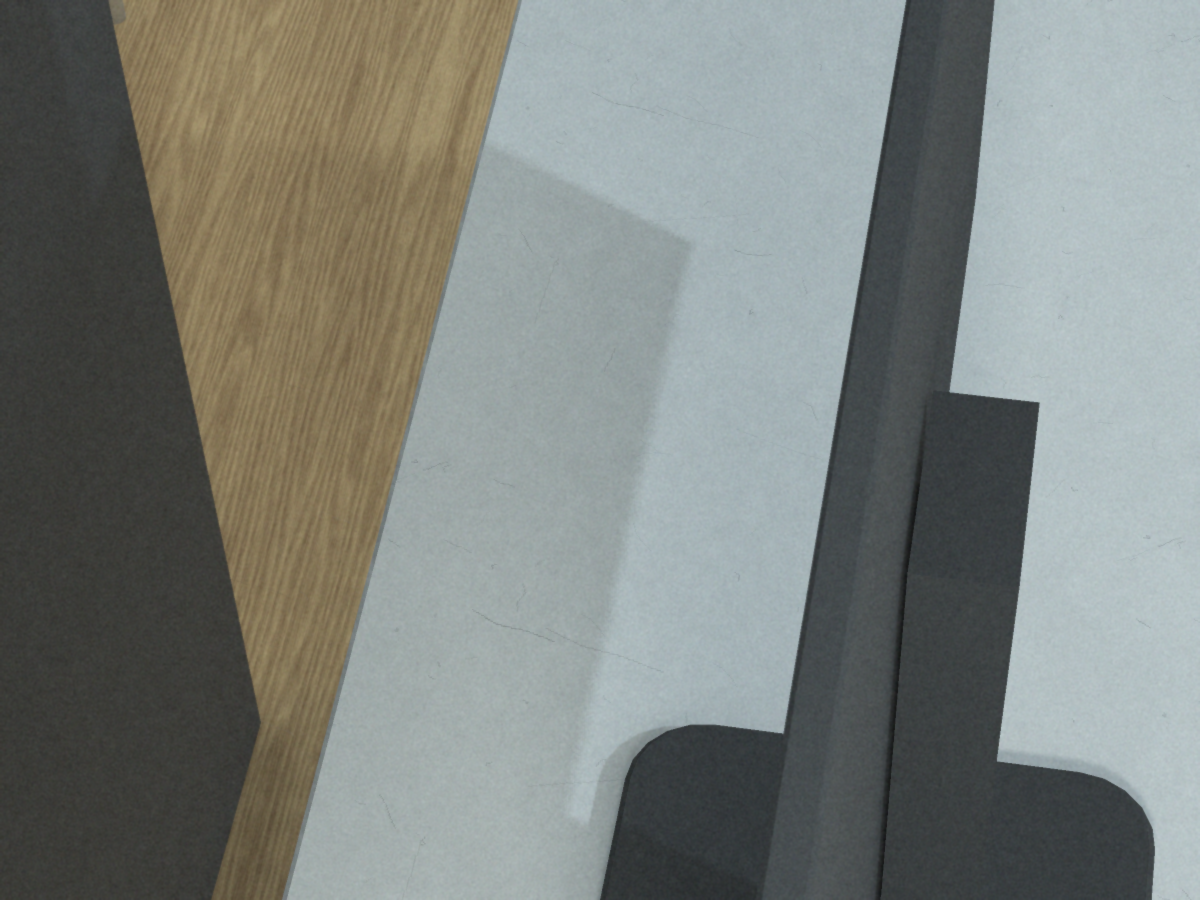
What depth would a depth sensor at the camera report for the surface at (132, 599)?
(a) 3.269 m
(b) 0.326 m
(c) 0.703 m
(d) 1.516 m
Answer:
(d) 1.516 m
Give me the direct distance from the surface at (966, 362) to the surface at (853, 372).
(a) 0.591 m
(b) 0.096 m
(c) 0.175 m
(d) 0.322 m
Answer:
(a) 0.591 m
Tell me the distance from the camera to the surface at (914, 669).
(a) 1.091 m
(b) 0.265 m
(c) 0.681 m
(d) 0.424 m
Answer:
(c) 0.681 m
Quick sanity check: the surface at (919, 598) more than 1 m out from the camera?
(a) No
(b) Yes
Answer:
(a) No
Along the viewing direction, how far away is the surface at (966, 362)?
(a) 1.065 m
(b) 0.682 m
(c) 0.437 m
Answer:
(a) 1.065 m
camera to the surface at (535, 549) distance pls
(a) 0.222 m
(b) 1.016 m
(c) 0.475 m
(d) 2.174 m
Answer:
(b) 1.016 m
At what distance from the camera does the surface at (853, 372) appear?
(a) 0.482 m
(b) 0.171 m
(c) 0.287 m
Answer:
(a) 0.482 m
